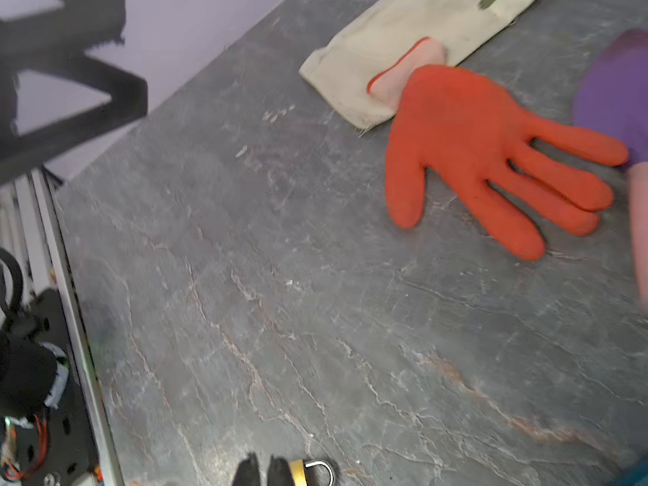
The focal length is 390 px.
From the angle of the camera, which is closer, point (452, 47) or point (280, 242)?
point (280, 242)

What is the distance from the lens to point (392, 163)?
0.342 meters

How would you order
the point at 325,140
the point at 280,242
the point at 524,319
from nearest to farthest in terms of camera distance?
the point at 524,319, the point at 280,242, the point at 325,140

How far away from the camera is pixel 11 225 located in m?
0.464

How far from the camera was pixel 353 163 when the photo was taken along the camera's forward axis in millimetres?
371

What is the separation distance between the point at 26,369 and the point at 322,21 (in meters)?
0.460

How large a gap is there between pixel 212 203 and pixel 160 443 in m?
0.214

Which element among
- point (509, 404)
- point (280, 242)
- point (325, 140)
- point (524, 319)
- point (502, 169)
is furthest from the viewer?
point (325, 140)

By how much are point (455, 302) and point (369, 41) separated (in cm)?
26.8

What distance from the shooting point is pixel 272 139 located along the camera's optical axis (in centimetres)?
41.3

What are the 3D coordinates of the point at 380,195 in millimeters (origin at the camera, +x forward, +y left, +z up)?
(348, -45, 37)

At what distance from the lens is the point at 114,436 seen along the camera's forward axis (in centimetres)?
30.4

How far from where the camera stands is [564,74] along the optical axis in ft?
1.171

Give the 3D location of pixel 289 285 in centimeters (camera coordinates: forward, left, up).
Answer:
(33.0, 3.1, -3.3)

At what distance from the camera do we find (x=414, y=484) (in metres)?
0.247

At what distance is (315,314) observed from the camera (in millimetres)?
312

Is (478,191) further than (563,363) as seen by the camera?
Yes

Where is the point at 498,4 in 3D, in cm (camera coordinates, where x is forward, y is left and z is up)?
(39.9, -15.3, 20.3)

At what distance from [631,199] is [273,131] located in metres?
0.291

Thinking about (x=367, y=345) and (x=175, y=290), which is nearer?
(x=367, y=345)

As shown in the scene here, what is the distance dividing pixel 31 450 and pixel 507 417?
1.241 feet

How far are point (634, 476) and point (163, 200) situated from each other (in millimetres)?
413

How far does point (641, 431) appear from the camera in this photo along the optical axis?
239 millimetres
